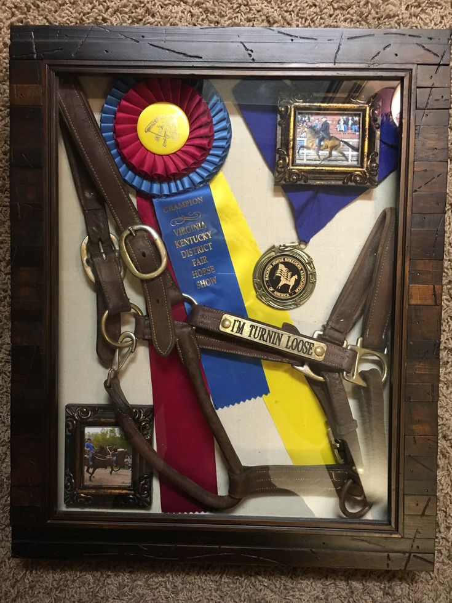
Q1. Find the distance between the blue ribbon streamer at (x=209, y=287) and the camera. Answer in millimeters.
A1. 870 millimetres

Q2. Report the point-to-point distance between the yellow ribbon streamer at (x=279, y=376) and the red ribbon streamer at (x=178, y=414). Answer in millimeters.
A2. 117 millimetres

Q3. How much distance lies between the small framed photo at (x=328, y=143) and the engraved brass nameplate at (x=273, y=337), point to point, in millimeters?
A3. 212 millimetres

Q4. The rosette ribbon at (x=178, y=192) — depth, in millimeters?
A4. 862 millimetres

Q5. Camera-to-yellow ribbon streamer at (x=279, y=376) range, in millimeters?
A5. 875 millimetres

